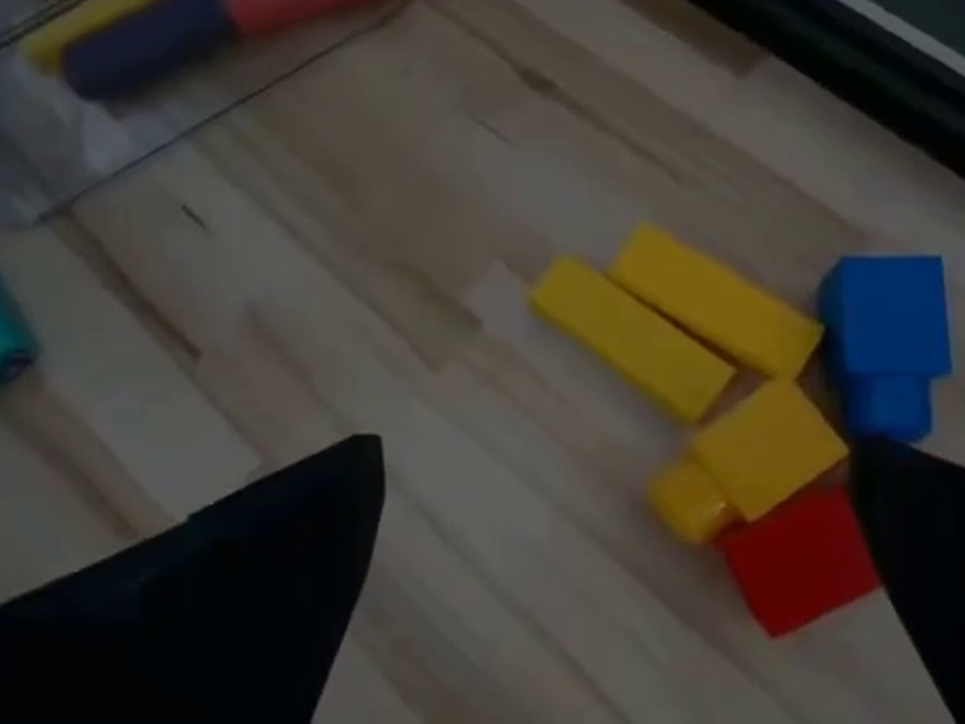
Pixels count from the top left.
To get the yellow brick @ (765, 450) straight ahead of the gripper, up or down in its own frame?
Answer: down
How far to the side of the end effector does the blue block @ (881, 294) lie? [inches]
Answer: 3.6 inches to the right
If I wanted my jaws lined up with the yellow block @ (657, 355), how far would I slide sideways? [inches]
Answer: 0.9 inches to the right
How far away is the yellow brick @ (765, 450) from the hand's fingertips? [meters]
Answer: 0.116 meters
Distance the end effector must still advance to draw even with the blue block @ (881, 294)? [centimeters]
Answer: 11.2 centimeters
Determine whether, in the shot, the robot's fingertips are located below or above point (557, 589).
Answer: above
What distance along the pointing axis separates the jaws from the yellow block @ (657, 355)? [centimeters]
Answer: 12.7 centimeters
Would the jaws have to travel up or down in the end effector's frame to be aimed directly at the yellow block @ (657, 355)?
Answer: down
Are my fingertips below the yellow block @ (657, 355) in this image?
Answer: yes
